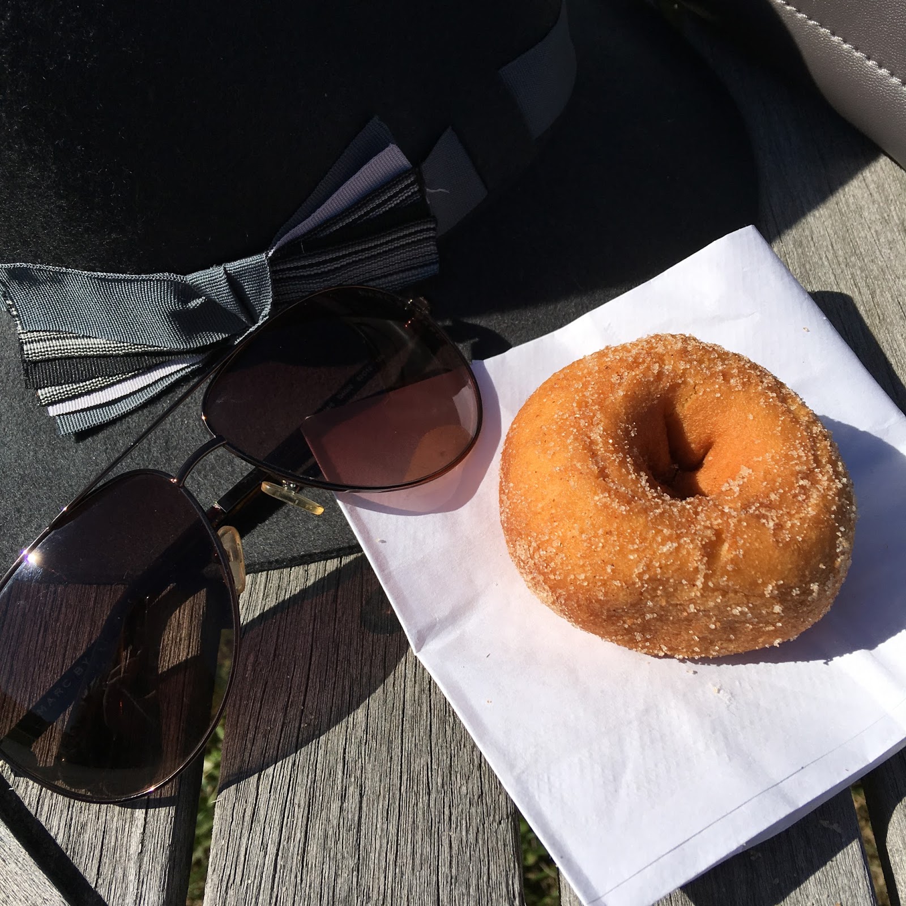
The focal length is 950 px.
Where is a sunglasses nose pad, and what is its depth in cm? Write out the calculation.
Position in the image: (234, 555)
Opposite edges: (226, 525), (241, 593)
Span in the image = √((241 - 226)² + (593 - 525)²) = 70 px
Actual span ≈ 1.5 cm
Distance from the camera = focal length × actual span / span in the image = 950 × 1.5 / 70 = 20.4 cm
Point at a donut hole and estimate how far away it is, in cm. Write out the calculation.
Position in the image: (672, 448)
Opposite edges: (657, 401), (688, 498)
Span in the image = √((688 - 657)² + (498 - 401)²) = 102 px
Actual span ≈ 2.1 cm
Distance from the camera = focal length × actual span / span in the image = 950 × 2.1 / 102 = 19.6 cm
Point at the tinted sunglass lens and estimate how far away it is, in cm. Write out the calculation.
Position in the image: (349, 393)
Opposite edges: (210, 388), (477, 398)
Span in the image = √((477 - 210)² + (398 - 388)²) = 267 px
Actual span ≈ 6.2 cm
Distance from the camera = focal length × actual span / span in the image = 950 × 6.2 / 267 = 22.1 cm
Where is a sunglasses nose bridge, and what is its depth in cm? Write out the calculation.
Position in the image: (199, 457)
Opposite edges: (176, 480), (221, 437)
Span in the image = √((221 - 176)² + (480 - 437)²) = 62 px
Actual span ≈ 1.4 cm
Distance from the camera = focal length × actual span / span in the image = 950 × 1.4 / 62 = 21.5 cm
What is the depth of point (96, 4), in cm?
16.2
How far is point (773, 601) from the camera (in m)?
0.171
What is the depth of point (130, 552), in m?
0.208
